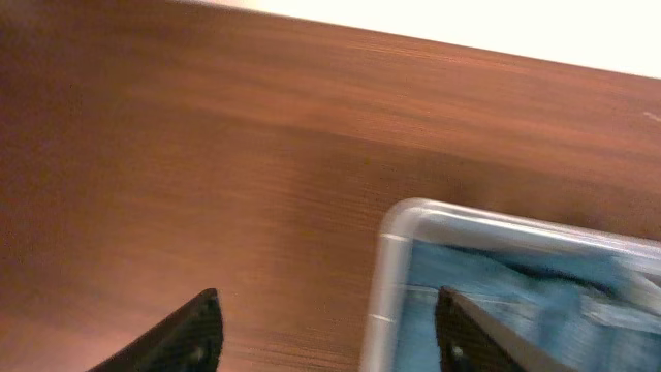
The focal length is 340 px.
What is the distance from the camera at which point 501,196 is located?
38.7 centimetres

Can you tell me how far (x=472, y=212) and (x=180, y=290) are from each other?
314 mm

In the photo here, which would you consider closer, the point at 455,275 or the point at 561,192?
the point at 455,275

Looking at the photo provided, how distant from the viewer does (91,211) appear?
39.1cm

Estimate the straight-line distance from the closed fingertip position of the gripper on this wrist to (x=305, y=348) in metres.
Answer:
0.296

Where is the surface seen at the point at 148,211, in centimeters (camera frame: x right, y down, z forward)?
(-21.4, 2.9, 39.0)

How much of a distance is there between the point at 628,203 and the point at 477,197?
6.87 inches

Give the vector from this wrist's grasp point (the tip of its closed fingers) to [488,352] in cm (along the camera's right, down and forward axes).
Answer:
(3.1, -0.1, -3.1)

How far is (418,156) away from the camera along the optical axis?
0.400 meters

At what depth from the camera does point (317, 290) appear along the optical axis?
14.50 inches

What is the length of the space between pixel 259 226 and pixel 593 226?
0.381 m

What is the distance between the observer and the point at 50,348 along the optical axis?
1.178ft

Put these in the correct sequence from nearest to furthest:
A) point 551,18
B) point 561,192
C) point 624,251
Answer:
point 624,251, point 551,18, point 561,192

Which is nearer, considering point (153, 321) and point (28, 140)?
point (153, 321)

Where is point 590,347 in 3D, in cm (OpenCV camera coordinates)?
(17.9, 11.1, 23.0)

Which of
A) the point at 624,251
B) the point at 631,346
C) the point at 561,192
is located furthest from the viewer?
the point at 561,192

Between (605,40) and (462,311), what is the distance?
0.452m

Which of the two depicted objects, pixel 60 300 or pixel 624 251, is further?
pixel 60 300

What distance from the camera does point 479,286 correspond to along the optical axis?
236 mm

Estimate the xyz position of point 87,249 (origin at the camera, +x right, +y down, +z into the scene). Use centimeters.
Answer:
(-28.1, 7.2, 38.2)

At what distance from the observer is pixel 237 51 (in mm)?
433

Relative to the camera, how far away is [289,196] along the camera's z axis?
1.284 feet

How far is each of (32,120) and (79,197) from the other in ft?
0.410

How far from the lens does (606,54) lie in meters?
0.393

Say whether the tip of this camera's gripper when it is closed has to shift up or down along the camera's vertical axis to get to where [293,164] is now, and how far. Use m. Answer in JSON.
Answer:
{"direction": "up", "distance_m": 0.060}

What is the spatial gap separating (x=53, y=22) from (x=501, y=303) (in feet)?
2.025

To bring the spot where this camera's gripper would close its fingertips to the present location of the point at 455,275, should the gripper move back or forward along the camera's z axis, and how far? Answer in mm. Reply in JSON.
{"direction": "forward", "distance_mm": 143}
